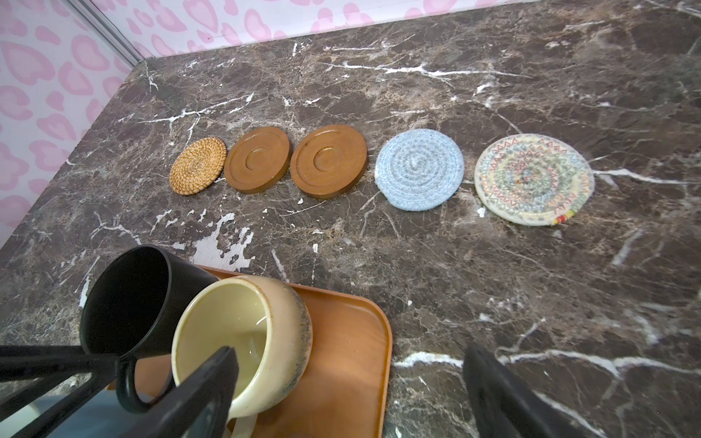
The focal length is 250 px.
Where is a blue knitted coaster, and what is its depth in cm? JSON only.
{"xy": [420, 166], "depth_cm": 29.7}
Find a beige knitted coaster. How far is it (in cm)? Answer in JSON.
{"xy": [198, 165], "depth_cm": 40.5}
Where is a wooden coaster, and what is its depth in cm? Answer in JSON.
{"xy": [329, 157], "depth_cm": 33.9}
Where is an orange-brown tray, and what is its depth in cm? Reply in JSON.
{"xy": [334, 403], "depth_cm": 22.3}
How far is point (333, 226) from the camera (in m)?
0.30
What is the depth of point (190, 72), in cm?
55.1
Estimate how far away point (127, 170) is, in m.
0.46
